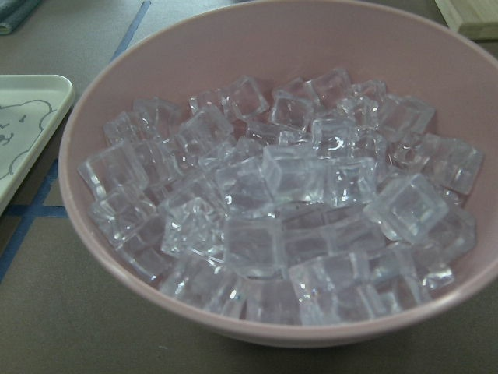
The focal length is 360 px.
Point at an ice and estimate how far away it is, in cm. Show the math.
Location: (253, 241)
Endpoints: (225, 248), (282, 248)
Size in the image = 282 − 225 = 57 px
Actual size ≈ 2.3 cm
Depth = focal length × actual size / size in the image = 360 × 2.3 / 57 = 14.5 cm
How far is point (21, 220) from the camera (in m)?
0.25
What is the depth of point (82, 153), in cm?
16.5
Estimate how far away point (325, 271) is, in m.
0.13
